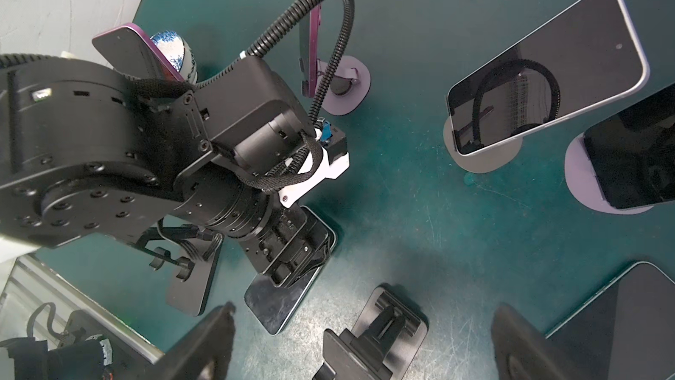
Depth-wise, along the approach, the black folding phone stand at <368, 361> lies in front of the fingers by 7 centimetres.
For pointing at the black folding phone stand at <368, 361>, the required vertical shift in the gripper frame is down.
